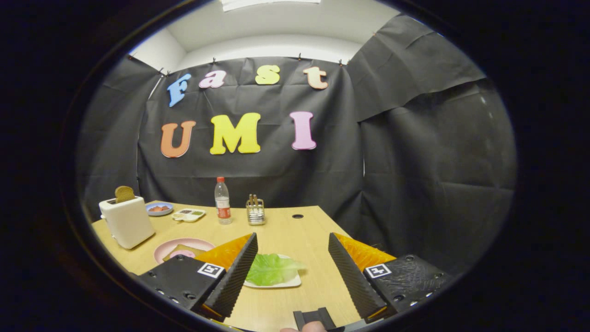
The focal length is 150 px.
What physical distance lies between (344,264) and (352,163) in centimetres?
98.9

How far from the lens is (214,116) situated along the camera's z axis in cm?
87.9

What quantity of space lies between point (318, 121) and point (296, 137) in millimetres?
212

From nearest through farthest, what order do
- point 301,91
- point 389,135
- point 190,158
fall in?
point 389,135, point 190,158, point 301,91

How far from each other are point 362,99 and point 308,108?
1.349 ft

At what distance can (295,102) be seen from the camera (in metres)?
0.996

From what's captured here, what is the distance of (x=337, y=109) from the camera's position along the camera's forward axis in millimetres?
1016

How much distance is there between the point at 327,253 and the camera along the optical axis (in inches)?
13.54

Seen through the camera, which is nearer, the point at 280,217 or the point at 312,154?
the point at 280,217

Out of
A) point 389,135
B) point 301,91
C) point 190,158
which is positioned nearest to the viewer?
point 389,135

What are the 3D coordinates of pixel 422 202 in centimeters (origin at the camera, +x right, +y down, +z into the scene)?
(55.5, 17.5, 47.5)

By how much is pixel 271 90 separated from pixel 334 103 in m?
0.499

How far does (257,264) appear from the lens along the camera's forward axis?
0.792 ft

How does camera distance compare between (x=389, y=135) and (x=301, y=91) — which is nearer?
(x=389, y=135)

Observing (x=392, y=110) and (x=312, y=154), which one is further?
(x=312, y=154)

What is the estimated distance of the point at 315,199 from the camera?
3.380 ft

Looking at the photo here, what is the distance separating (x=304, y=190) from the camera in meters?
1.023

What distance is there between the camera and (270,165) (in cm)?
97.0

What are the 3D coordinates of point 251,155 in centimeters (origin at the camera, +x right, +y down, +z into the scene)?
(-31.8, -10.0, 94.9)

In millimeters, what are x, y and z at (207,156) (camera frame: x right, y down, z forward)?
(-631, -93, 879)

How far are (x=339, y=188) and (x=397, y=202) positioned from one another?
44.7 cm

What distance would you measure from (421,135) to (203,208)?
4.030 ft

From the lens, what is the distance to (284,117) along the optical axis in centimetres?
99.0
